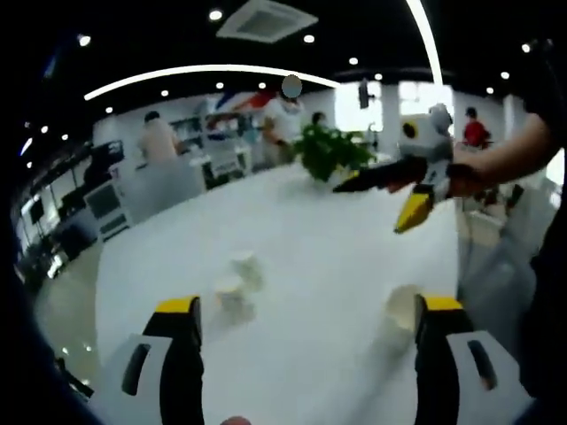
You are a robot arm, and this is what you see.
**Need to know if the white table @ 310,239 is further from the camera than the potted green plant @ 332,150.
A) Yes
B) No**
B

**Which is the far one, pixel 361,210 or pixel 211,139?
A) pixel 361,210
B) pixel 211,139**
B

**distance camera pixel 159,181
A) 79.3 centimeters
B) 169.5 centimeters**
A

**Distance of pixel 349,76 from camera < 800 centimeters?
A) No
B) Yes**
B

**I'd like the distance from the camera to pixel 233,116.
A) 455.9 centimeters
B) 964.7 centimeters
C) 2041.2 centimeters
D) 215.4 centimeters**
A

